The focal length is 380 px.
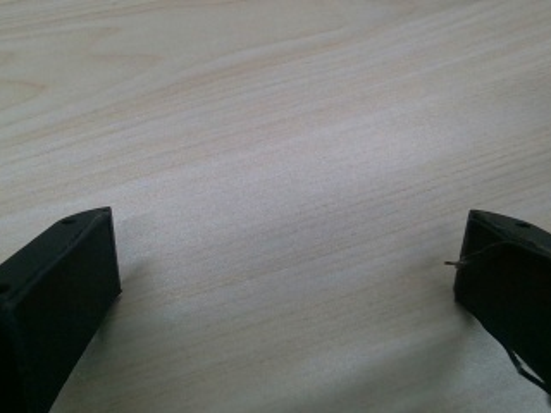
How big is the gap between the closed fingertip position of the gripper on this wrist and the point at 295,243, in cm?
0.7

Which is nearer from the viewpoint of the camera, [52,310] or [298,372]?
[52,310]

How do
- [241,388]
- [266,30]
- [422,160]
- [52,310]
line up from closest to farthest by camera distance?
[52,310], [241,388], [422,160], [266,30]

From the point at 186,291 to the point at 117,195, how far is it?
0.124 ft

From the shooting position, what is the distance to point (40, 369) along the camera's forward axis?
0.061 m

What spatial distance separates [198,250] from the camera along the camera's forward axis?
107 mm

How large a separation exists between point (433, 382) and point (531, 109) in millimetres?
101

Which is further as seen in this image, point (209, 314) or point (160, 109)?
point (160, 109)

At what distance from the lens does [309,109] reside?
130 millimetres

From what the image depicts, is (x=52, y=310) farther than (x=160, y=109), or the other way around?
(x=160, y=109)

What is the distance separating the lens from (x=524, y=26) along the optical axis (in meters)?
0.153

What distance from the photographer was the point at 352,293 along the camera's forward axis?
4.08 inches

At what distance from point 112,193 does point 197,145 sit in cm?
3.1

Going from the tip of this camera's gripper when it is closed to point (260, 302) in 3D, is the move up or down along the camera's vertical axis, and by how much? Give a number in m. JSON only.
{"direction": "down", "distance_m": 0.018}

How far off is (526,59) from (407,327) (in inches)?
4.52

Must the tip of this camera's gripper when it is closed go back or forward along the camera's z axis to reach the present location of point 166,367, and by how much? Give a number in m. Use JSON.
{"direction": "back", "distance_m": 0.021}

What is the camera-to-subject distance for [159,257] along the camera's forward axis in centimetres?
10.5

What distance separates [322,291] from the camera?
0.104 m

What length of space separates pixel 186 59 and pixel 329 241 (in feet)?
0.284

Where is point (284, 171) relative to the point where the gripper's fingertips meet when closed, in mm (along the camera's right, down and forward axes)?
(0, -19, 5)

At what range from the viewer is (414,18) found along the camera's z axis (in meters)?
0.153

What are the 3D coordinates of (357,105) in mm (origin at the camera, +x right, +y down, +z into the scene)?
(28, -35, 132)

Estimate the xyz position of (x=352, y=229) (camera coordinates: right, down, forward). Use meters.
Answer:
(0.022, 0.007, 0.112)

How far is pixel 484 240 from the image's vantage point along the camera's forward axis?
0.084 metres

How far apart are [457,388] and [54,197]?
0.408 feet

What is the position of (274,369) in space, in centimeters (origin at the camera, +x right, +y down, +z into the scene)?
(0.0, 4.1, 9.4)

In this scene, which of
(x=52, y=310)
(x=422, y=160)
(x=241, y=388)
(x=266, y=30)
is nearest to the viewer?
(x=52, y=310)
